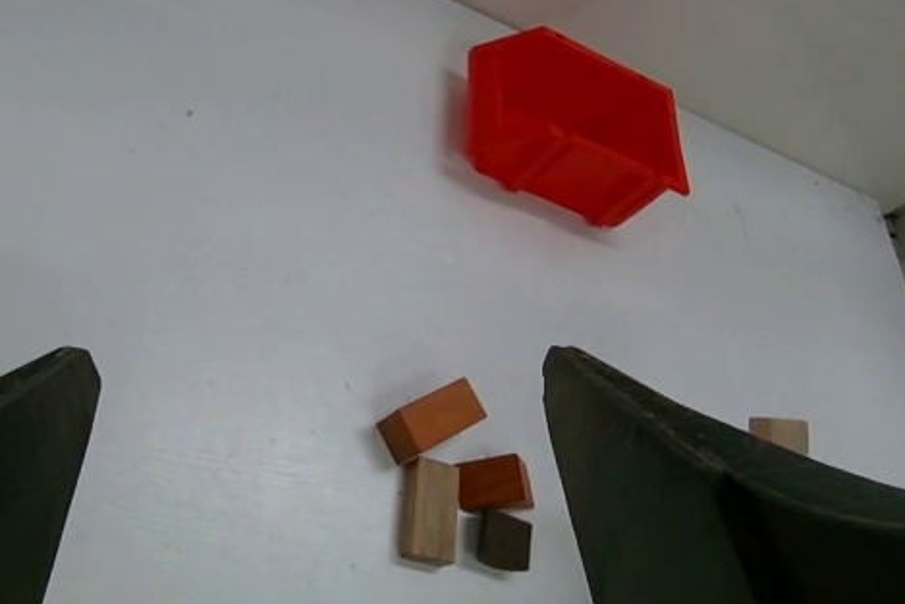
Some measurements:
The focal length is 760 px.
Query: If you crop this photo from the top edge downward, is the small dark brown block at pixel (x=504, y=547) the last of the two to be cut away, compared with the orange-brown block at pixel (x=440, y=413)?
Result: yes
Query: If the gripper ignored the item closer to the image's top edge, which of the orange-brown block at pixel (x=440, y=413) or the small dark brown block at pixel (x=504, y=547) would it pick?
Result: the small dark brown block
